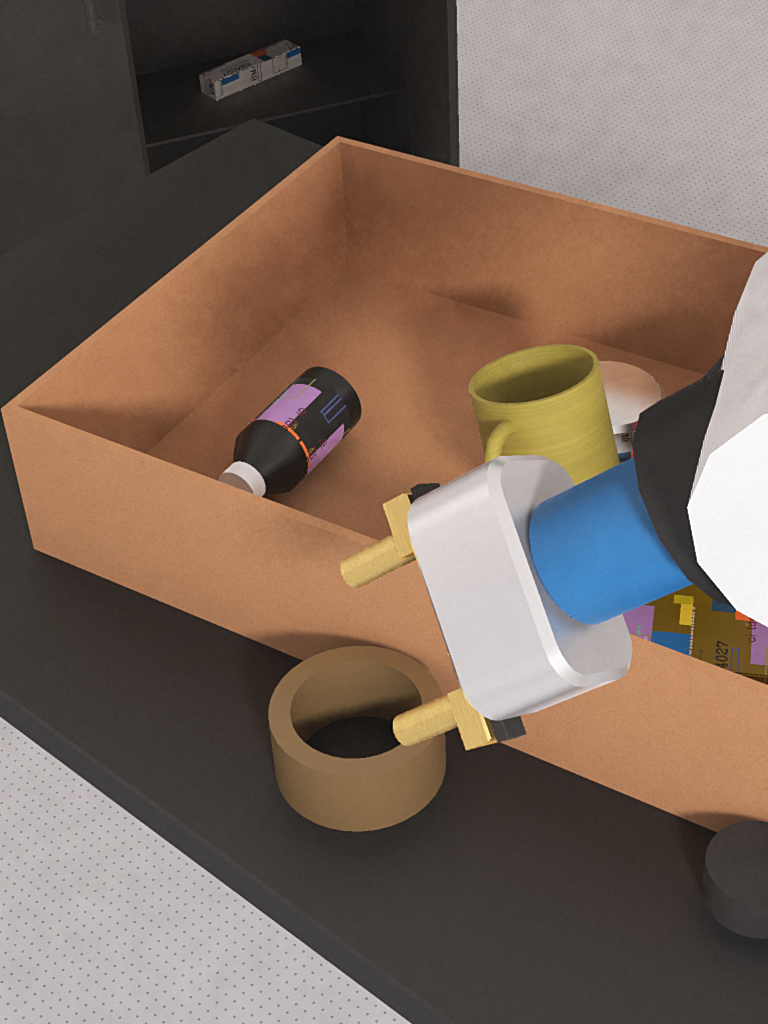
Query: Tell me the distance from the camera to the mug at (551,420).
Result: 42.4 inches.
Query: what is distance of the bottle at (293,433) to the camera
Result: 46.2 inches.
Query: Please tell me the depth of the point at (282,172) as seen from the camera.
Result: 61.0 inches.
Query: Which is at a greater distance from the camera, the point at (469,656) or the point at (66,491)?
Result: The point at (66,491).
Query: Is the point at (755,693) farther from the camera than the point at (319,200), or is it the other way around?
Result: The point at (319,200).
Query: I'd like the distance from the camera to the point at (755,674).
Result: 40.8 inches.
